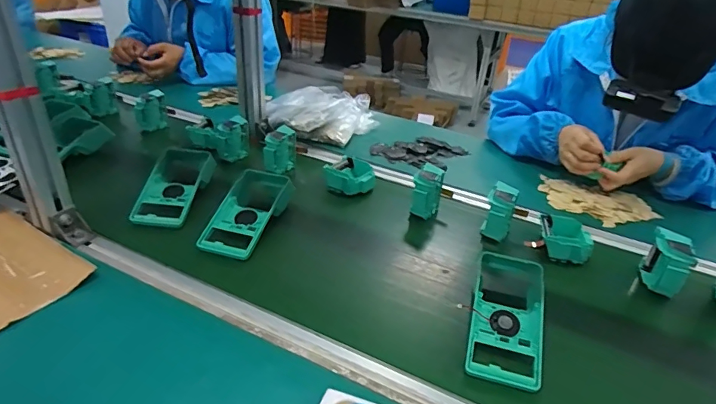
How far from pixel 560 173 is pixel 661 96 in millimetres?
295

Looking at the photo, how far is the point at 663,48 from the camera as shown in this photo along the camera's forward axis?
0.706 metres

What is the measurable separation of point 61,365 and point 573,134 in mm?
893

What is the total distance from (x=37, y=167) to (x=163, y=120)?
0.458 meters

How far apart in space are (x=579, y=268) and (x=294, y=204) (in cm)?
47.3

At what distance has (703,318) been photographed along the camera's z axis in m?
0.651

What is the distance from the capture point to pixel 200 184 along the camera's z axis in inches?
31.01

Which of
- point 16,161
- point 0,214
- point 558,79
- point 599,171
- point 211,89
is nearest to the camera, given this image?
point 16,161

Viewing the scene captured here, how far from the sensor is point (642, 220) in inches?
33.19

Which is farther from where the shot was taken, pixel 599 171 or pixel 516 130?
pixel 516 130

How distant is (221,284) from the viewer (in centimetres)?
79.2

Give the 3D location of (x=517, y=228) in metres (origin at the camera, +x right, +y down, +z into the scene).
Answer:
(0.259, 0.043, 0.757)

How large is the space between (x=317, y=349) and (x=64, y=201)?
16.46 inches

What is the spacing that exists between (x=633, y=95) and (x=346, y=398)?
2.093 ft

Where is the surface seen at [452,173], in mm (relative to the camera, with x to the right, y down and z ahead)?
(193, -59, 950)

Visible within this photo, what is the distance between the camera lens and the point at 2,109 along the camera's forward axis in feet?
1.863

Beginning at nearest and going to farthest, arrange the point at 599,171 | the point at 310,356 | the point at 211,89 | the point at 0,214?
the point at 310,356 → the point at 0,214 → the point at 599,171 → the point at 211,89

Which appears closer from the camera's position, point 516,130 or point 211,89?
point 516,130

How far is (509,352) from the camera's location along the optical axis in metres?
0.528

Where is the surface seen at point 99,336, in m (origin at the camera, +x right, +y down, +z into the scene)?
(-0.313, 0.162, 0.561)

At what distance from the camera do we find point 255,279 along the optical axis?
81.6cm

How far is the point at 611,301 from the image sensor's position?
0.687m

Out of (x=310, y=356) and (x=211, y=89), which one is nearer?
(x=310, y=356)
